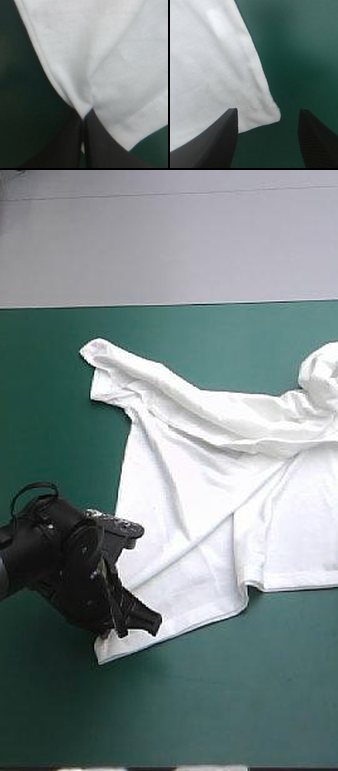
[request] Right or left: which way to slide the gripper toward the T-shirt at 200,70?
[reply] Left.
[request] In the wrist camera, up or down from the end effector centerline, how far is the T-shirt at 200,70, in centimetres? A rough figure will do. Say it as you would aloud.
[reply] Three centimetres up.
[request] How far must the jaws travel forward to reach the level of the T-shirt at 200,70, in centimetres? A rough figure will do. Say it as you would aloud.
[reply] Four centimetres.
